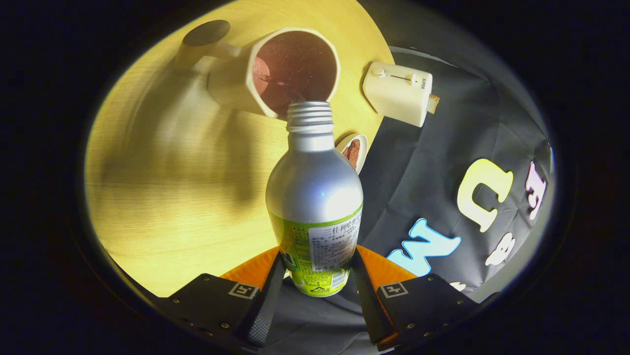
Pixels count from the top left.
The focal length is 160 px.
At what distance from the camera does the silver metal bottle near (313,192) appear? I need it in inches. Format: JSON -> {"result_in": 3.1}
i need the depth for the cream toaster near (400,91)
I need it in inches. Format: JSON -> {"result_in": 11.0}
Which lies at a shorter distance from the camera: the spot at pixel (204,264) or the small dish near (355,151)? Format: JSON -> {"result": "spot at pixel (204,264)"}
